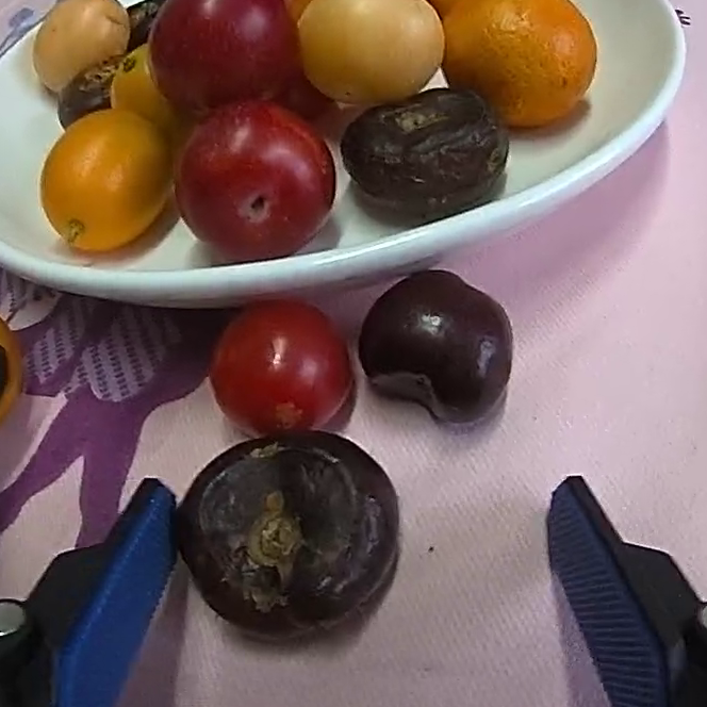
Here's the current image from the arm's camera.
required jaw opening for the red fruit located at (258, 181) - 3.8 cm
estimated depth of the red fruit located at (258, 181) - 14.3 cm
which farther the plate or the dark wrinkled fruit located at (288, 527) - The plate
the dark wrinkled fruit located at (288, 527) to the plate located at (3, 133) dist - 19.1 cm
